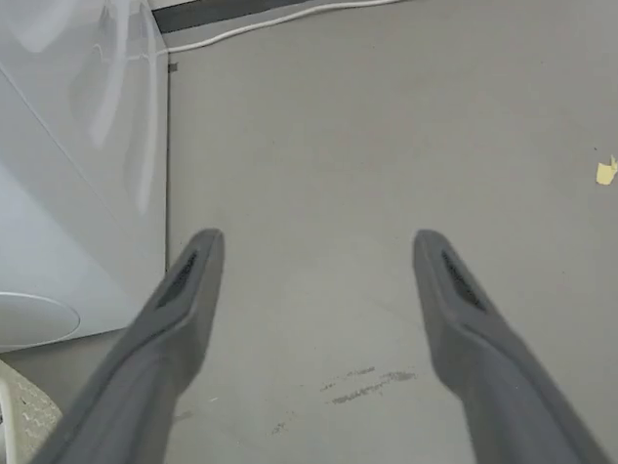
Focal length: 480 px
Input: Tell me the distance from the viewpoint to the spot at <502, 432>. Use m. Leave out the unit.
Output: 0.069
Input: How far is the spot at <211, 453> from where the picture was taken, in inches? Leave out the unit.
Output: 16.6
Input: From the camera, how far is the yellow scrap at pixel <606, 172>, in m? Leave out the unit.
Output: 0.534
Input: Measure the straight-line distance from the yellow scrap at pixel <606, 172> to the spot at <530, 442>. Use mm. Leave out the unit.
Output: 568
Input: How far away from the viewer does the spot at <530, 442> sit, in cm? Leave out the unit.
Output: 6.5
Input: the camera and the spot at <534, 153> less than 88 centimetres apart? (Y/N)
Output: Y
